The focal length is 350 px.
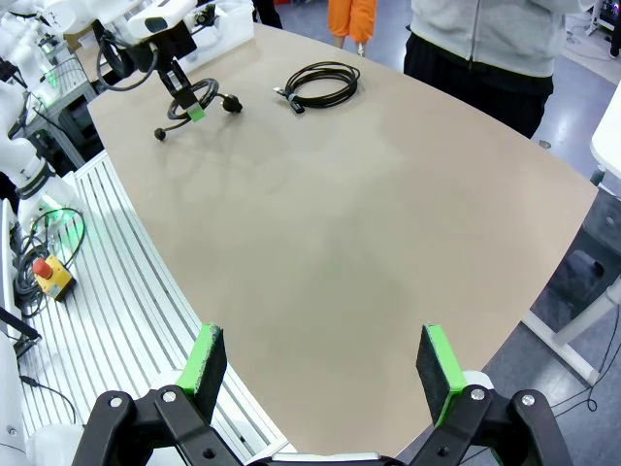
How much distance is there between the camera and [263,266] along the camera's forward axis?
0.47 metres

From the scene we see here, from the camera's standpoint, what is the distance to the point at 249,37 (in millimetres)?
883

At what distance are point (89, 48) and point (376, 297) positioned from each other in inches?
107.58

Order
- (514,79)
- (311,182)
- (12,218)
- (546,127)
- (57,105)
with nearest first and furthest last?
(311,182) < (514,79) < (12,218) < (57,105) < (546,127)

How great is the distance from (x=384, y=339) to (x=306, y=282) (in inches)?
4.80

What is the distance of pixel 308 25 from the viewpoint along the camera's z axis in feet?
9.79

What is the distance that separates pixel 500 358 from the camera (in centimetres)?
112.1

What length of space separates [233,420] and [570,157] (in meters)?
2.12

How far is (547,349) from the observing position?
1.09 m

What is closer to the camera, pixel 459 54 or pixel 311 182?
pixel 311 182

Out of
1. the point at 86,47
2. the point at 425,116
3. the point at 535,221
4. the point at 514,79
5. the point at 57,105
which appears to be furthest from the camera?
the point at 86,47

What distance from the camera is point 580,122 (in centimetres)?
176.2

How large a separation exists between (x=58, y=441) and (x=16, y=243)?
33.78 inches

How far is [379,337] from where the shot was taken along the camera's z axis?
0.39 metres

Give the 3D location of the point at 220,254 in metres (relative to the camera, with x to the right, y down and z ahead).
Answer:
(-0.130, 0.020, 0.487)

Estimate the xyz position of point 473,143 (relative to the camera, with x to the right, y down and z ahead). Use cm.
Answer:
(27.1, -16.4, 53.5)

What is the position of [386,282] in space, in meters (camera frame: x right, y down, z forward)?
(0.091, 0.051, 0.425)

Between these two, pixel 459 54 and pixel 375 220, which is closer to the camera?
pixel 375 220

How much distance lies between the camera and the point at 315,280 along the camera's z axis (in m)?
0.44

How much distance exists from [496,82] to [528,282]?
540 mm

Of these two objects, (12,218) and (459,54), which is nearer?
(459,54)

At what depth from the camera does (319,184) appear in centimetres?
53.1

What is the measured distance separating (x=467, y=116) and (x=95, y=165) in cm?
104.3
